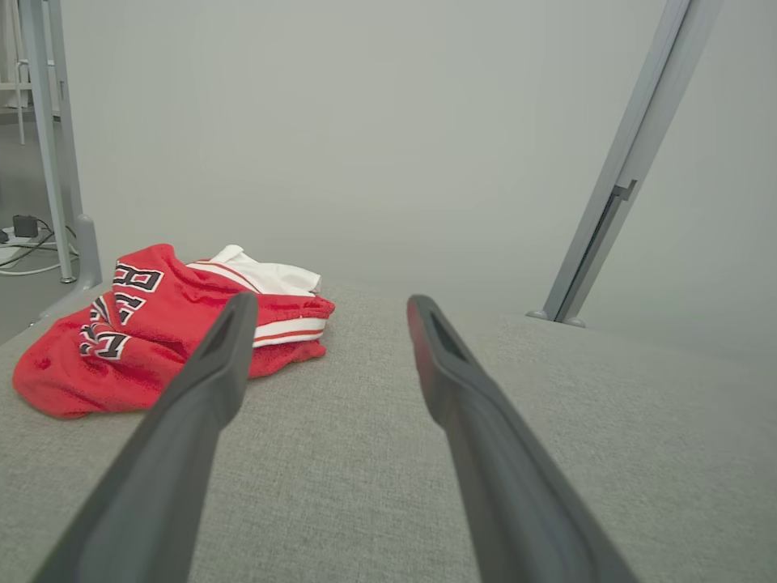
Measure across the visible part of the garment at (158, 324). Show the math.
Actual size: about 23.9 cm
Edge pixels: (18, 363), (319, 280)
Size in pixels = sqrt((319 - 18)^2 + (363 - 280)^2) = 312 px
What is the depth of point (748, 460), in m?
0.27
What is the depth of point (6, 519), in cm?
18.5
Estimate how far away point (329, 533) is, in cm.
19.8
